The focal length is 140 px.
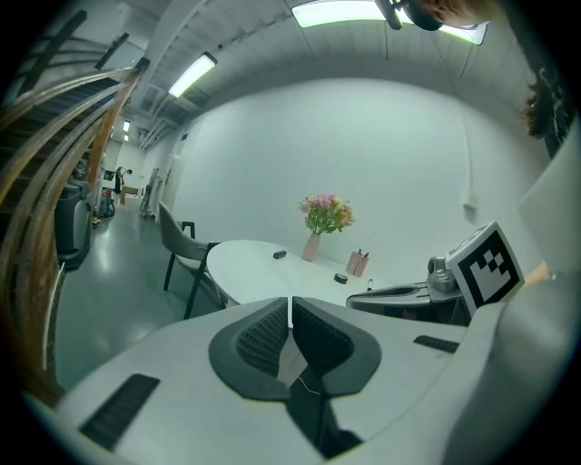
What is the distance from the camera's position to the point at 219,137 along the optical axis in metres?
1.400

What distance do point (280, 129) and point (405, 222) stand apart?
113.5cm

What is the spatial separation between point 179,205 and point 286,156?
1.831 m

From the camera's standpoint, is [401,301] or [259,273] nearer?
[401,301]

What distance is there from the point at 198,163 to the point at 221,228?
3.703 feet

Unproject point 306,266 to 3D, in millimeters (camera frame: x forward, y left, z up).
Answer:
(542, -65, -146)

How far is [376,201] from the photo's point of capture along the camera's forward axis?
2.280 ft

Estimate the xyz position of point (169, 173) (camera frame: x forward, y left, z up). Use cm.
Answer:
(215.4, 246.0, 115.1)

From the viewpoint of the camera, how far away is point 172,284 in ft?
3.488

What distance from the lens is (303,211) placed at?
1.825 feet

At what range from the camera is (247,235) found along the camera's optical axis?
107.7 centimetres

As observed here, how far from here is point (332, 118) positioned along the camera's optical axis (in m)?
0.818

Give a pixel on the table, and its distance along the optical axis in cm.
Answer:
(251, 262), 41.2 cm

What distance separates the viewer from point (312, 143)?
2.877 feet

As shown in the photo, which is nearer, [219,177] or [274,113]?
[274,113]

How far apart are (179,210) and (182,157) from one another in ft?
3.389

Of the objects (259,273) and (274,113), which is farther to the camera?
(274,113)

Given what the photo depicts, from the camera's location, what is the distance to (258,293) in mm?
270
